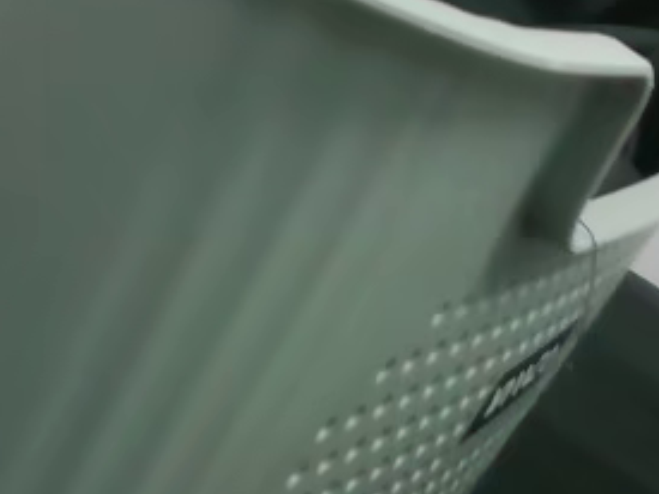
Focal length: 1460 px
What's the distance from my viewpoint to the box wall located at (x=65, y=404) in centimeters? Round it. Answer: Roughly 20 cm.
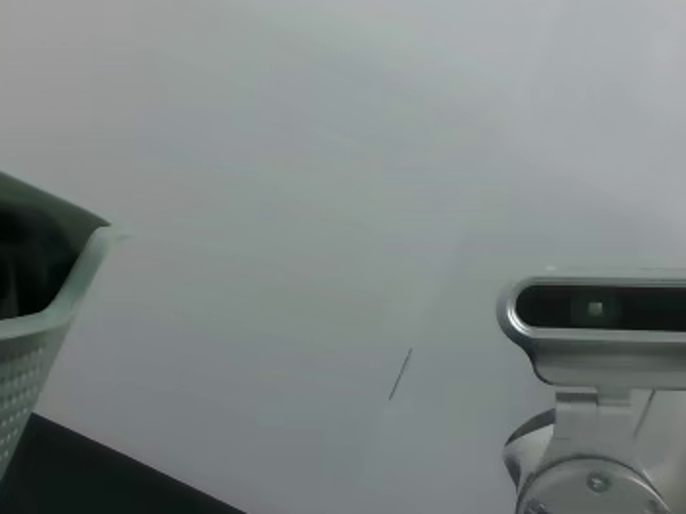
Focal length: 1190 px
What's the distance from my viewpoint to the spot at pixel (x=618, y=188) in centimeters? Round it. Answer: Roughly 86 cm.
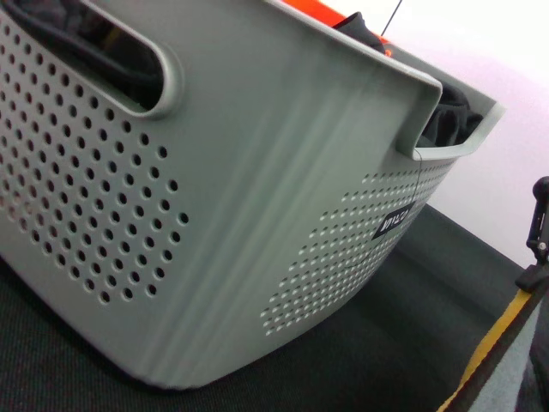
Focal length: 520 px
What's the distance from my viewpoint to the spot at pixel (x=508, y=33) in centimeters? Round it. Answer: Roughly 73 cm.
